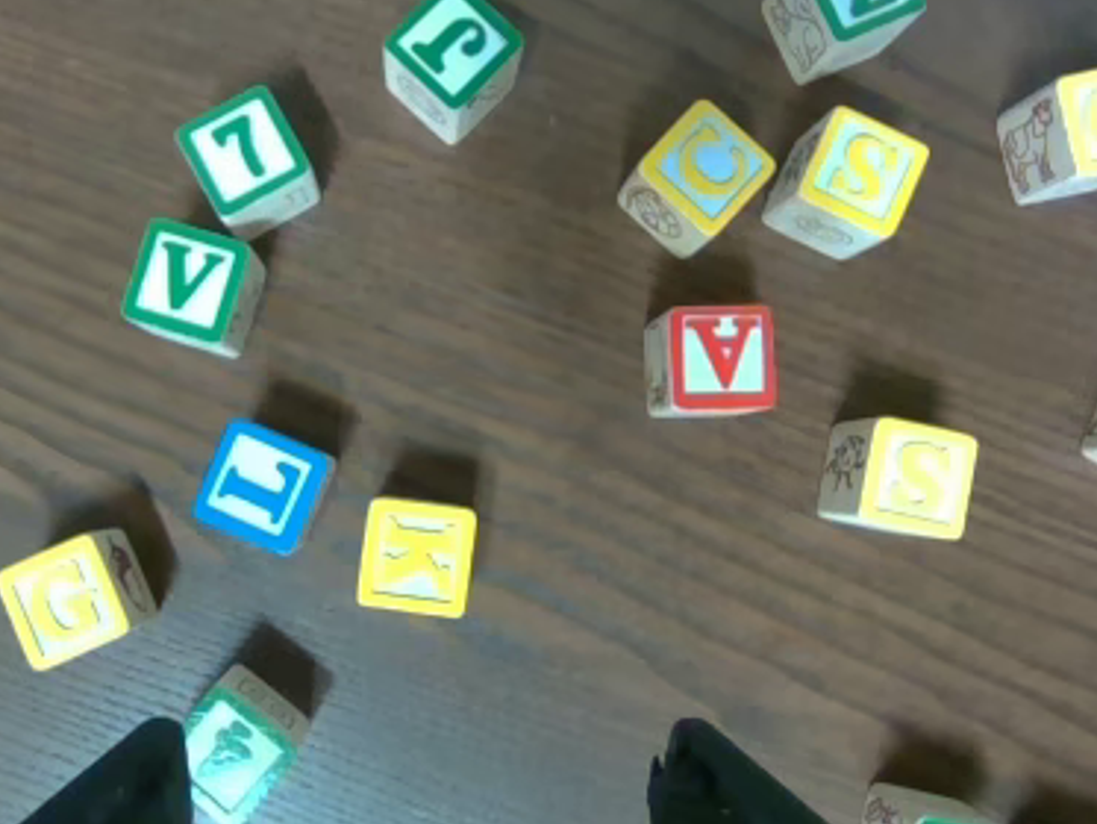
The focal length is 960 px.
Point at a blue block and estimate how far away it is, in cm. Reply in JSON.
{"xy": [269, 478], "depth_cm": 26.5}
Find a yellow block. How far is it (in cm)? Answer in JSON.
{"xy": [419, 534], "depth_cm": 26.4}
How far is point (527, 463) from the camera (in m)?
0.30
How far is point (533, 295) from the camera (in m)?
0.30
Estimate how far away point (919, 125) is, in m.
0.30
